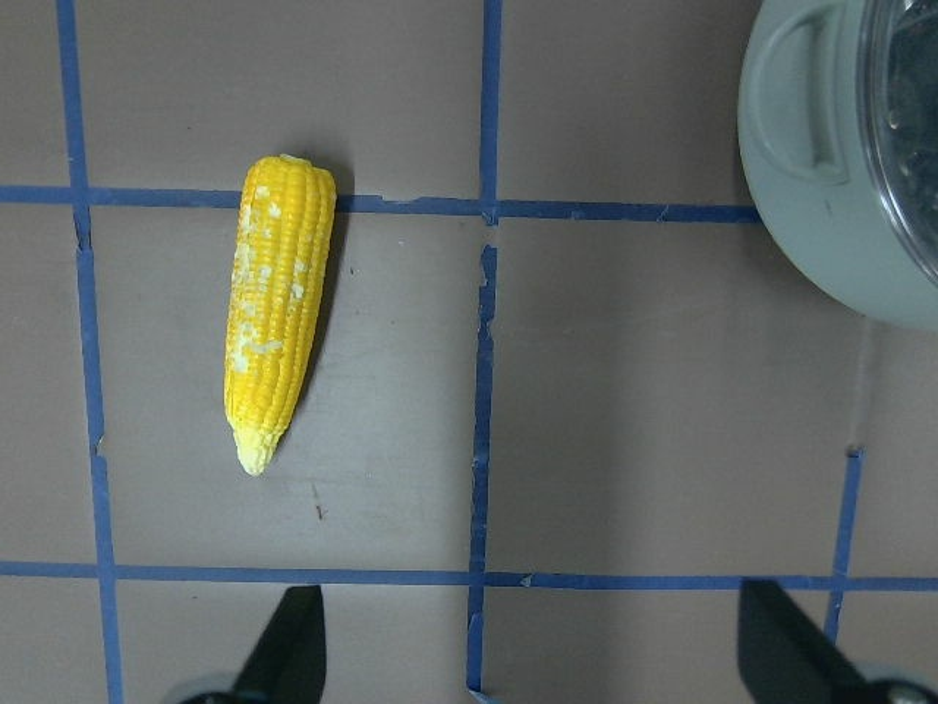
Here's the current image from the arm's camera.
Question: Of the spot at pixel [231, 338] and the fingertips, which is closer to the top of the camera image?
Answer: the spot at pixel [231, 338]

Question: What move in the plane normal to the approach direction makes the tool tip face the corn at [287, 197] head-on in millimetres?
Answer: left 109 mm; up 116 mm

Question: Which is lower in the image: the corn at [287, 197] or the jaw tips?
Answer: the jaw tips

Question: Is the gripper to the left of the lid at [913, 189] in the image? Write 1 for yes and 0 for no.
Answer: 1

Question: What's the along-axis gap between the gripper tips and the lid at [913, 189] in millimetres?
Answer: roughly 139 mm

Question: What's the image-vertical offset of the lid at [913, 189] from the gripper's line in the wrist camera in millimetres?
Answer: up 112 mm

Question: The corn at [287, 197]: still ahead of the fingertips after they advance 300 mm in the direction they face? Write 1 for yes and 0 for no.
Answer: 0

